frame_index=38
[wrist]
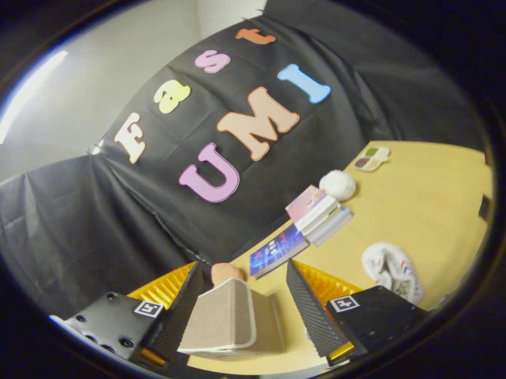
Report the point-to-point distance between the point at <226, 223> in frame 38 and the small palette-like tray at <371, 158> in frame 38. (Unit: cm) around 88.6 centimetres
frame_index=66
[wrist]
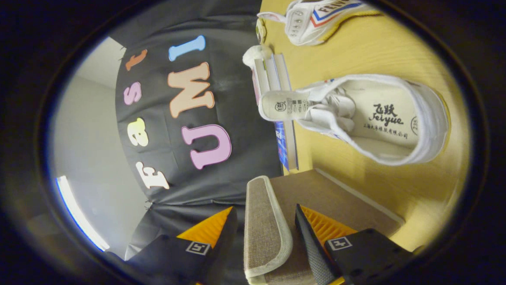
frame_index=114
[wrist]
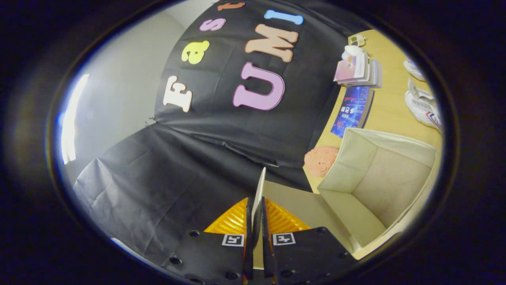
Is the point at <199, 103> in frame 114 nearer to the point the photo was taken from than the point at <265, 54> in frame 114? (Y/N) N
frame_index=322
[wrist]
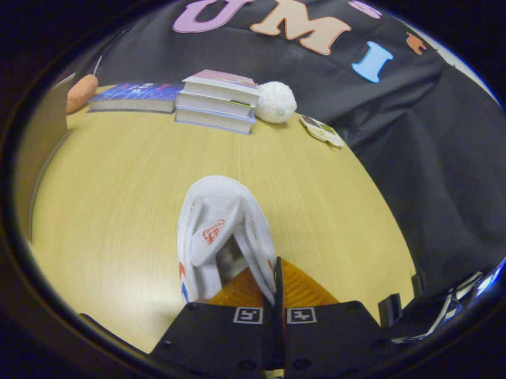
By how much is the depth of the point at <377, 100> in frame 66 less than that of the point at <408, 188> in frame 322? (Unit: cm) 51.6 centimetres
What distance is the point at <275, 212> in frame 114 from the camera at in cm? around 10.8 centimetres
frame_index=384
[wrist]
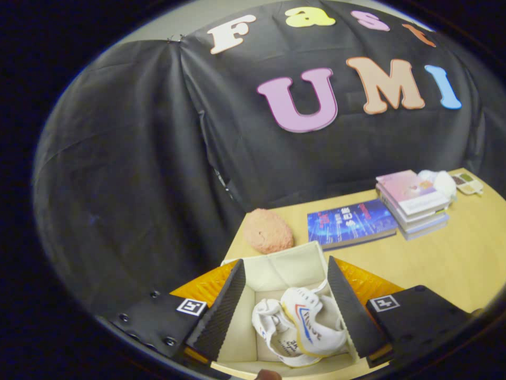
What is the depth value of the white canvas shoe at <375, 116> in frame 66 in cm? around 10.6 centimetres
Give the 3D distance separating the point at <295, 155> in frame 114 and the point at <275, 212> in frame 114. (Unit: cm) around 82.6 centimetres
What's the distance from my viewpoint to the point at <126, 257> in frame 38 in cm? around 67.1 centimetres
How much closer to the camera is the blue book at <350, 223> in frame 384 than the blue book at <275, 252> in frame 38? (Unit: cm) 19.4 centimetres
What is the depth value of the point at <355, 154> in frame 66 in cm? around 17.5 centimetres
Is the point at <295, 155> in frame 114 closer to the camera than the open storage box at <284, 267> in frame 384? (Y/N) N
